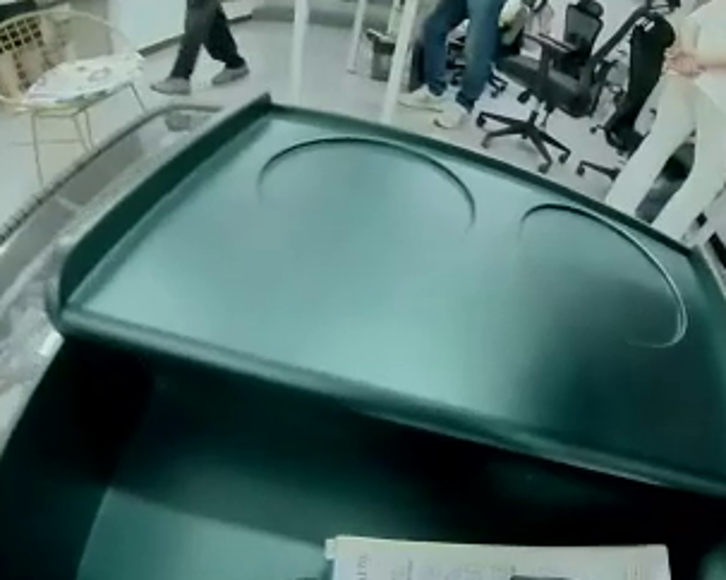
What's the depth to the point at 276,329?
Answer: The estimated depth of the point at 276,329 from the camera is 3.6 inches.
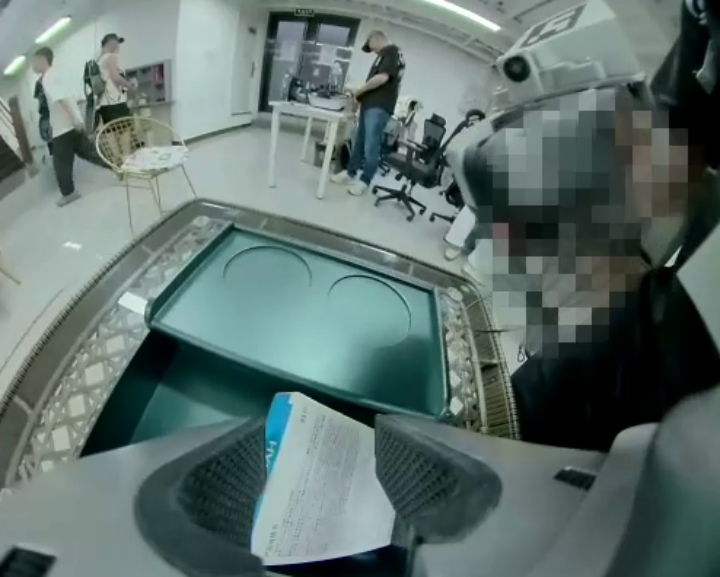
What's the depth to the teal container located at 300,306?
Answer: The estimated depth of the teal container located at 300,306 from the camera is 6.9 inches.
